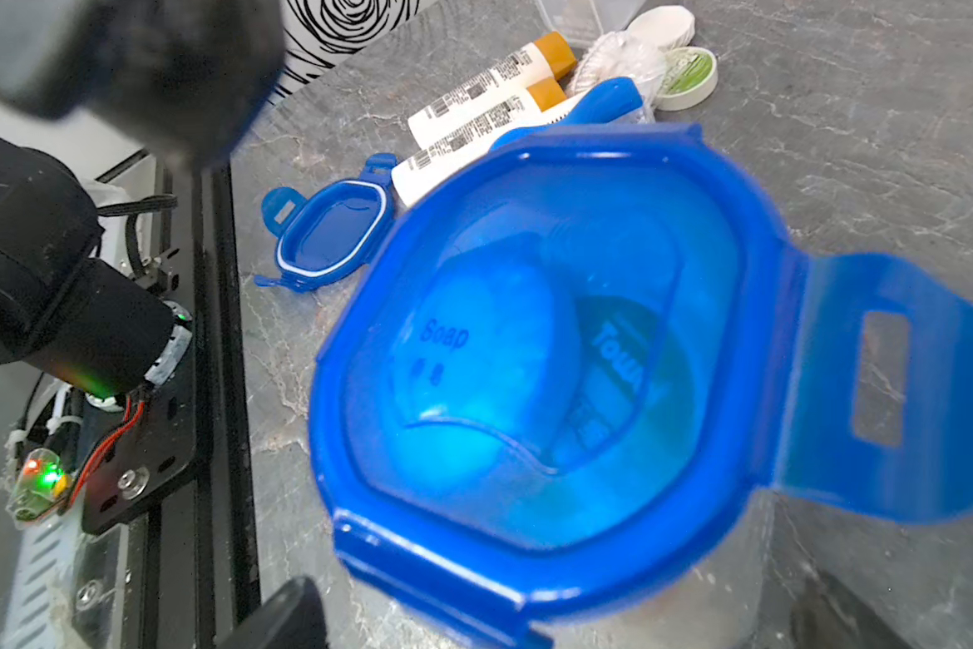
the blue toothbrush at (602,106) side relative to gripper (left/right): right
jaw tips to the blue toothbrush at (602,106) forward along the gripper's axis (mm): 264
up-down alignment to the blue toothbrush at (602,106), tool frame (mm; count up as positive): 32
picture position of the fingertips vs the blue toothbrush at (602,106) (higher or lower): lower
